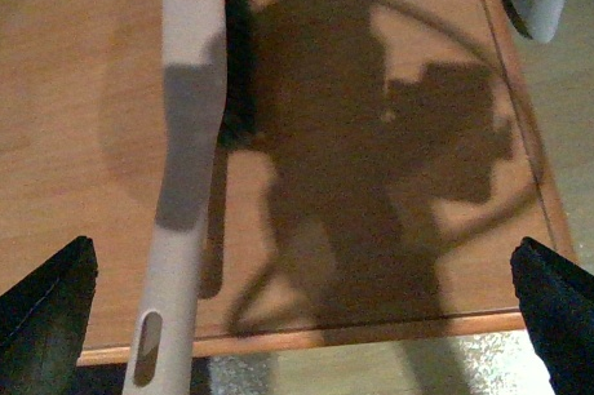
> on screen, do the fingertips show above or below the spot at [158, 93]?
The fingertips appear below the spot at [158, 93] in the picture.
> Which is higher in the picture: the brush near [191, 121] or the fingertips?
In the picture, the brush near [191, 121] appears higher than the fingertips.
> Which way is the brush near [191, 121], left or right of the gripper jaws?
Going by the photo, left.
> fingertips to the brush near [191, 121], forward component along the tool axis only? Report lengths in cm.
Estimated 17.3 centimeters.
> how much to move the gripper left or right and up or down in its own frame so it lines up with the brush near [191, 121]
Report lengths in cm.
Shift 4.5 centimeters left and 6.2 centimeters down.
